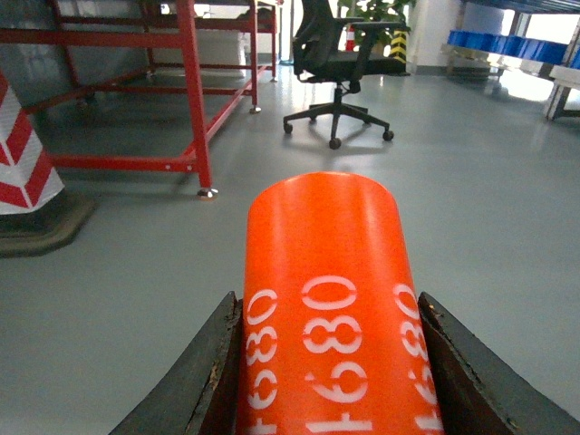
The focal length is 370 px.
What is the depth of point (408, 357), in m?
0.07
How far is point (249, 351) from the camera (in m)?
0.07
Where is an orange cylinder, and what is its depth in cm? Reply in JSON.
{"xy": [335, 362], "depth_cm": 6.9}
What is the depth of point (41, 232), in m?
1.12
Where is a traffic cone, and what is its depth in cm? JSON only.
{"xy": [43, 217], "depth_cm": 112.3}
